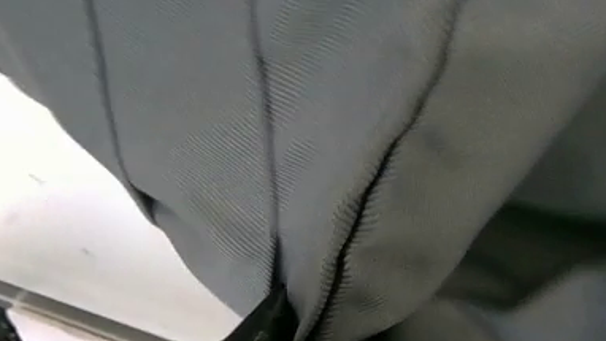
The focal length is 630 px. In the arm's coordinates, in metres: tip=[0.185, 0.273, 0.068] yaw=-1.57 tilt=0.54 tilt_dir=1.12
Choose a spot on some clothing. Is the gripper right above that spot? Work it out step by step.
Clothing: at (454, 83)
Spot straight below the gripper: (405, 193)
Offset right in the image ~ 0.023 m
Offset up in the image ~ 0.054 m
Image right, in the arm's axes = (cos(yaw), sin(yaw)) = (cos(-1.57), sin(-1.57)) = (0.001, -1.000)
Image up, in the arm's axes = (-sin(yaw), cos(yaw)) = (1.000, 0.001)
Move = offset right * image right + offset up * image up = 0.023 * (0.001, -1.000) + 0.054 * (1.000, 0.001) = (0.054, -0.023) m
Target = tip + move = (0.185, 0.273) + (0.054, -0.023) = (0.239, 0.250) m
Length of the move = sqrt(0.054**2 + (-0.023)**2) = 0.059 m
Lined up (within 0.02 m)? 0.059 >= 0.02, so no
